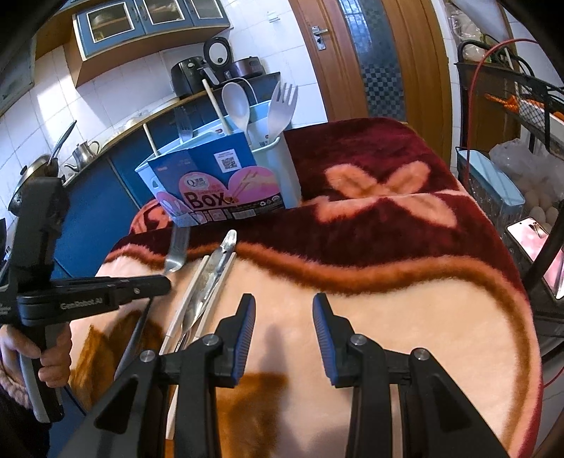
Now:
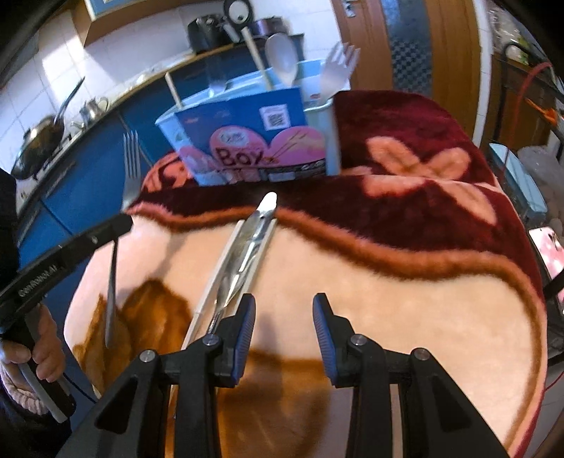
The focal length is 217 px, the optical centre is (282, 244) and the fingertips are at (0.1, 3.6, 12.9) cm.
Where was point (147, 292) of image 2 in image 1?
[129, 322]
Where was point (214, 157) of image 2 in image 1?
[184, 201]
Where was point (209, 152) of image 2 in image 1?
[180, 196]
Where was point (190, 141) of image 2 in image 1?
[163, 187]
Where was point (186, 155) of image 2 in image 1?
[162, 199]
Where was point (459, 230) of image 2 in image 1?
[412, 240]
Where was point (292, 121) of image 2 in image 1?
[241, 163]
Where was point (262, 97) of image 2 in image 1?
[215, 144]
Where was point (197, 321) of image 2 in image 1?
[167, 343]
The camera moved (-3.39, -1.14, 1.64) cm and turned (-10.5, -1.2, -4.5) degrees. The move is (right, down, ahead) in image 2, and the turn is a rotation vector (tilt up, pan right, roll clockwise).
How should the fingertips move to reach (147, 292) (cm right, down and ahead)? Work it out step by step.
Same point in image 1: (129, 322)
Lens distortion: too large to triangulate
Estimated depth ≈ 18.3 cm
Right of the camera ≈ -13.6 cm
Down from the camera ≈ 4.8 cm
From the fingertips = (right, down, depth) − fingertips = (-13.6, 4.8, 18.3) − (0.1, 3.6, 12.9) = (-13.7, 1.2, 5.4) cm
Would the fingertips close on that exact spot? no
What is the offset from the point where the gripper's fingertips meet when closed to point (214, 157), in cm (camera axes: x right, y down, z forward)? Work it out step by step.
Same point in image 1: (184, 201)
Lens distortion: too large to triangulate
Estimated depth ≈ 20.6 cm
Right of the camera ≈ -7.1 cm
Down from the camera ≈ -9.1 cm
From the fingertips = (right, down, depth) − fingertips = (-7.1, -9.1, 20.6) − (0.1, 3.6, 12.9) = (-7.2, -12.7, 7.7) cm
Would the fingertips close on that exact spot? no
